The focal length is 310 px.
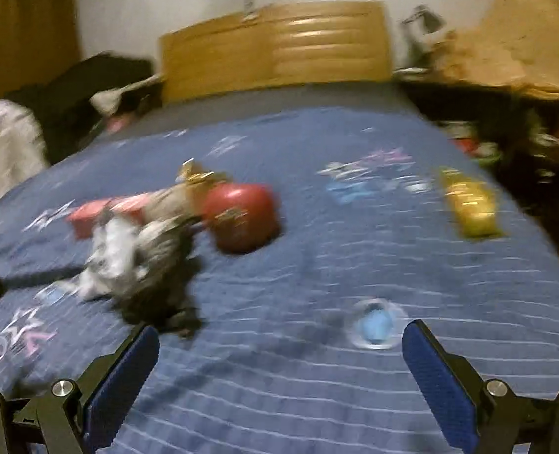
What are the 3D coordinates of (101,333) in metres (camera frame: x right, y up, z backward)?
(-0.145, -0.085, -0.207)

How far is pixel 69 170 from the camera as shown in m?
0.817

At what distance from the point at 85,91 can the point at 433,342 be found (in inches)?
83.43

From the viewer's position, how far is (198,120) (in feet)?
3.792

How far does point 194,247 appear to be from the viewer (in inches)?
12.35

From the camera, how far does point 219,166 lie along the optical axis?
557 millimetres

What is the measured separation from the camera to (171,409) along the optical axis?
0.481 feet

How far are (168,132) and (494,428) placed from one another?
1130 mm

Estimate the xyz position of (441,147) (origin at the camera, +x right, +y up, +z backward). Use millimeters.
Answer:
(301, 151, -501)

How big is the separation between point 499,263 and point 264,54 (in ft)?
6.122

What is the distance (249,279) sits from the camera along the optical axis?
253mm

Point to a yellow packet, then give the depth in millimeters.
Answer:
[472, 206], 261 millimeters

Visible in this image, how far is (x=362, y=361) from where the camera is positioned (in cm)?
16.2

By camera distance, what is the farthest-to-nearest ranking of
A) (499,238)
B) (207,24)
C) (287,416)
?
(207,24) > (499,238) > (287,416)

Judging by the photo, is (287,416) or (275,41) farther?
(275,41)

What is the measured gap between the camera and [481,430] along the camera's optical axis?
1.93 inches

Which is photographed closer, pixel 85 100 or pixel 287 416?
pixel 287 416

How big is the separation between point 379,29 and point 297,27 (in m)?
0.500
